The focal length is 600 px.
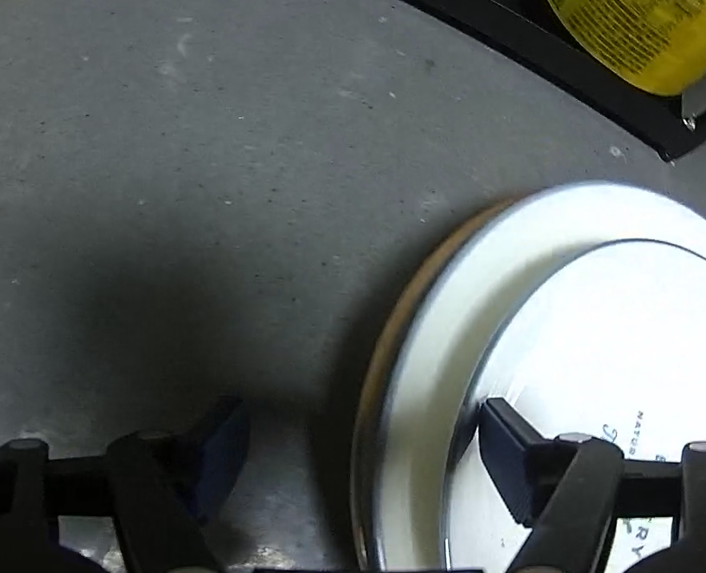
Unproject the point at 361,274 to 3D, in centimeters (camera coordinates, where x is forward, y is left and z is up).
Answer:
(20.1, -0.3, 0.4)

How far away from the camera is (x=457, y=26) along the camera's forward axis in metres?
0.242

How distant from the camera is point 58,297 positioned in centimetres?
17.0

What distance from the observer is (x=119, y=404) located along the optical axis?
168mm

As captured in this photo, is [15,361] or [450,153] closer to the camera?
[15,361]

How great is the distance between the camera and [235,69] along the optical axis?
0.207 m

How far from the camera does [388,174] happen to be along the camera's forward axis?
8.43 inches

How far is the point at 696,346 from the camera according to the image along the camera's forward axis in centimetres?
18.5

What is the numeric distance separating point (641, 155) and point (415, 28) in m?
0.124

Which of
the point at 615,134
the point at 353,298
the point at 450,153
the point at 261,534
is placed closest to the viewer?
the point at 261,534

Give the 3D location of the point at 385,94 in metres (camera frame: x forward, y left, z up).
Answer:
(0.223, -0.012, 0.074)

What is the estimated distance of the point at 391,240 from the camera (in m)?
0.208

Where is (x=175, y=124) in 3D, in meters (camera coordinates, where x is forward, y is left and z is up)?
(0.195, 0.061, 0.055)

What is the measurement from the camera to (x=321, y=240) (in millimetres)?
200

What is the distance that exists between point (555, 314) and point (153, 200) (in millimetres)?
132

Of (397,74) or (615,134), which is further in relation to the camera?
(615,134)

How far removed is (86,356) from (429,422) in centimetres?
10.3

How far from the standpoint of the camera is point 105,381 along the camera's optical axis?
0.554 feet

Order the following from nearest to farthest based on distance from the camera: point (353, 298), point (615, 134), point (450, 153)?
point (353, 298)
point (450, 153)
point (615, 134)

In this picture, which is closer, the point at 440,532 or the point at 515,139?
the point at 440,532

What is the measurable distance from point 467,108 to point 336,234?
82 millimetres

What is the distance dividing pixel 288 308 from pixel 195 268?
0.032m

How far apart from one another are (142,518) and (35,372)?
0.364 ft
